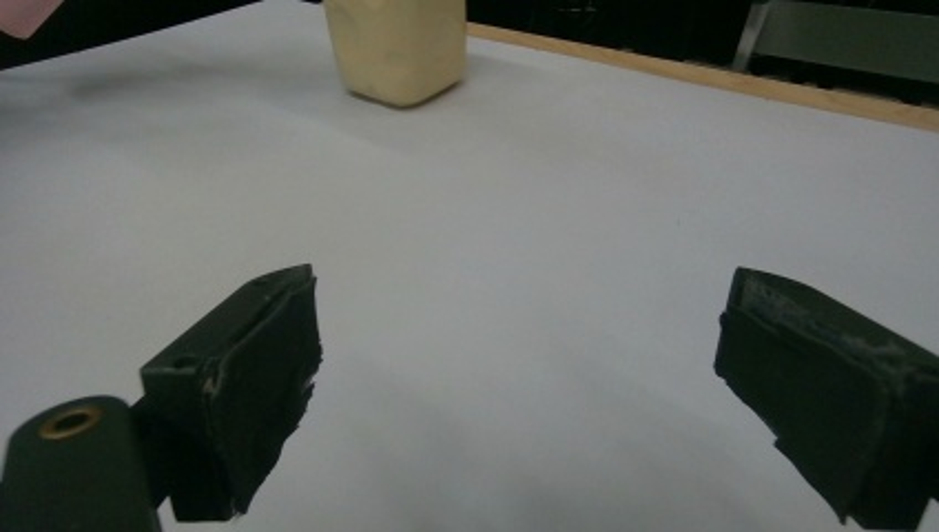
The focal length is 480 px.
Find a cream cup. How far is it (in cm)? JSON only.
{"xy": [395, 45], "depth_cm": 32.4}
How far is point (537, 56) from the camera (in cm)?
43.5
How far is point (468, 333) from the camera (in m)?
0.198
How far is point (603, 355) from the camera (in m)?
0.188
